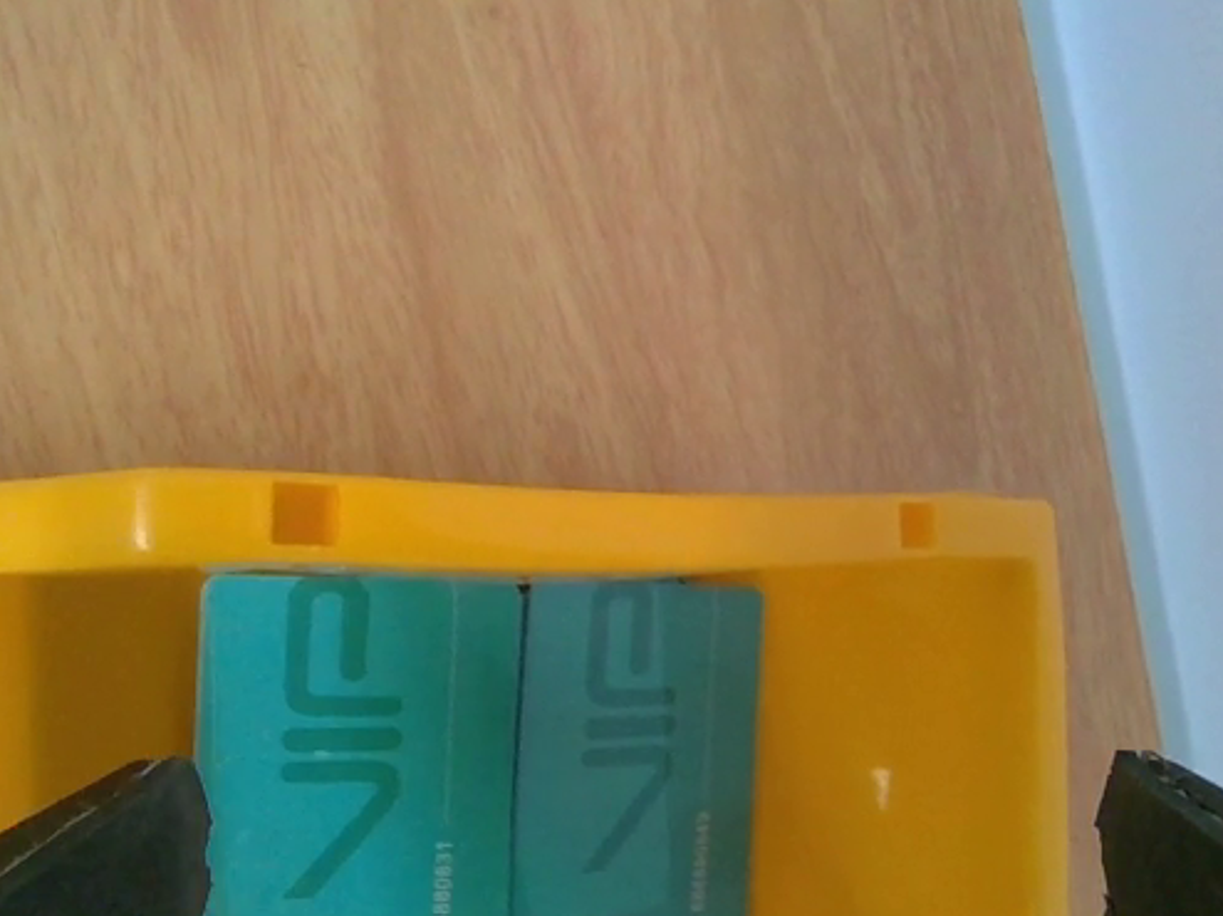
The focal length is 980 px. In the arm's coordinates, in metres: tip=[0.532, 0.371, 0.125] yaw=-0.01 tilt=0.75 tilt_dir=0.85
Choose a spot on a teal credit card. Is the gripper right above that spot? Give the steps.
Teal credit card: pixel (642, 669)
Going straight down, the gripper lands at: (390, 698)
Offset right in the image ~ 0.049 m
Offset up in the image ~ 0.002 m
Image right, in the arm's axes = (cos(yaw), sin(yaw)) = (cos(-0.01), sin(-0.01)) = (1.000, -0.010)
Image up, in the arm's axes = (-sin(yaw), cos(yaw)) = (0.010, 1.000)
Move = offset right * image right + offset up * image up = 0.049 * (1.000, -0.010) + 0.002 * (0.010, 1.000) = (0.049, 0.002) m
Goal = tip + move = (0.532, 0.371) + (0.049, 0.002) = (0.581, 0.373) m
Length of the move = sqrt(0.049**2 + 0.002**2) = 0.049 m
Lined up (within 0.02 m)? 0.049 >= 0.02, so no
